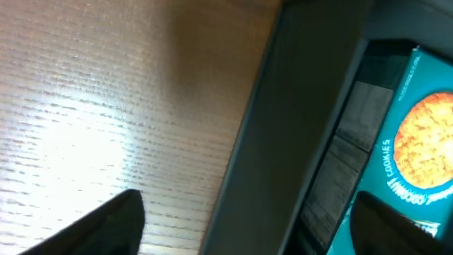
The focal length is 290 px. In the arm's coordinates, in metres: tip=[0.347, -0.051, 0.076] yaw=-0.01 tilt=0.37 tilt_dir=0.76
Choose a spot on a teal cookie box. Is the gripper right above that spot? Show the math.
Teal cookie box: pixel (432, 76)
Spot straight below the gripper: (205, 129)
Gap right in the image ≈ 0.118 m
Gap up in the image ≈ 0.036 m
Image right, in the arm's axes = (cos(yaw), sin(yaw)) = (cos(-0.01), sin(-0.01)) = (1.000, -0.010)
Image up, in the arm's axes = (-sin(yaw), cos(yaw)) = (0.010, 1.000)
Move = gap right × image right + gap up × image up = 0.118 × (1.000, -0.010) + 0.036 × (0.010, 1.000) = (0.118, 0.035) m
Goal = tip + move = (0.347, -0.051) + (0.118, 0.035) = (0.465, -0.016) m
Length of the move = √(0.118² + 0.035²) = 0.123 m
Lined up (within 0.02 m)? 0.123 ≥ 0.02, so no
